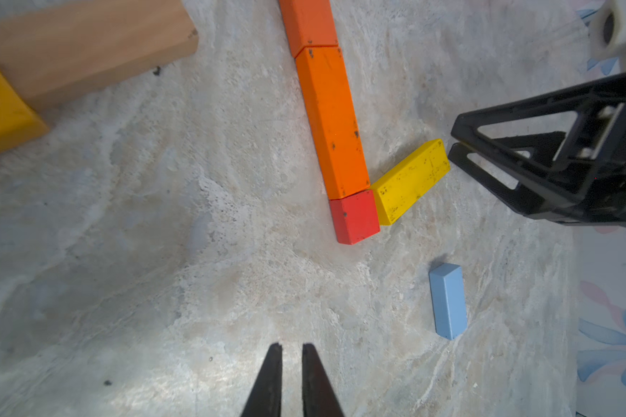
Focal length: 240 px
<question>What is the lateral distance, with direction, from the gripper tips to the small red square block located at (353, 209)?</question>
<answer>right by 4.1 cm</answer>
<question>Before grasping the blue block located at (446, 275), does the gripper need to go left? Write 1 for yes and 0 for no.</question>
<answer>0</answer>
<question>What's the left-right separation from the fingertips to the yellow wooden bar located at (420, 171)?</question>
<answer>right by 10.4 cm</answer>
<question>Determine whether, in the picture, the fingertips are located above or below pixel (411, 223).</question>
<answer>below</answer>
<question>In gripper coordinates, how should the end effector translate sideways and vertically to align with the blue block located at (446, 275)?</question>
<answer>right by 13.9 cm, down by 5.4 cm</answer>
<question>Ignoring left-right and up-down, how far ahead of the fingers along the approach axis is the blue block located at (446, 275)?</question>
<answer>10.9 cm</answer>
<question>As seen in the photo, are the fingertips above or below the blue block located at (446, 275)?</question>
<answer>below</answer>
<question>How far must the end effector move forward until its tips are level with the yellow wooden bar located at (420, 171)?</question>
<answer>12.8 cm</answer>
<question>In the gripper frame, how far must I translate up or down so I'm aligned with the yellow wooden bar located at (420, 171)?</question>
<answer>up by 3.1 cm</answer>
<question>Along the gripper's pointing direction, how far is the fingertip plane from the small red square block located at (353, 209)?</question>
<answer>8.4 cm</answer>
